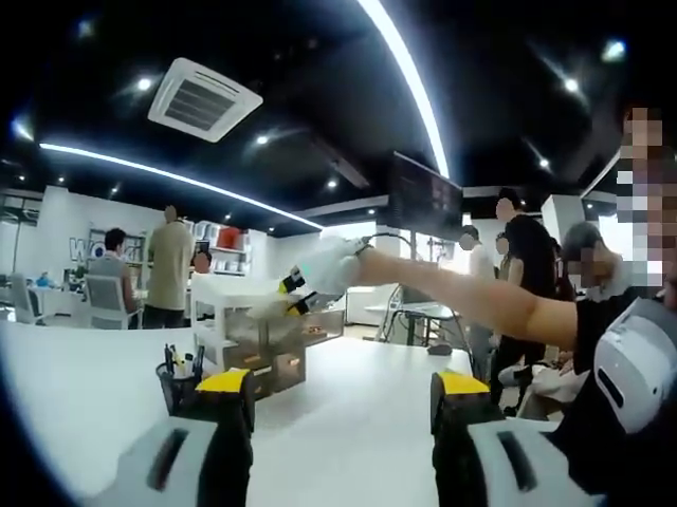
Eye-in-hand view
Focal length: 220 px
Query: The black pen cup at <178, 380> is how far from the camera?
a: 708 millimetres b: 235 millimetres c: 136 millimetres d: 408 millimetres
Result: b
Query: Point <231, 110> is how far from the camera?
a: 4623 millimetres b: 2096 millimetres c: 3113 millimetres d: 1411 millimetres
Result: d
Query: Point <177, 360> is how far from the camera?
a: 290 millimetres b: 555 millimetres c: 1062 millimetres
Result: a
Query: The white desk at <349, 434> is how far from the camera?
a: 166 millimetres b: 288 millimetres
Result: b
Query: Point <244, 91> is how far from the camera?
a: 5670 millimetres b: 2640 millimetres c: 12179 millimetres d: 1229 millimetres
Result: d
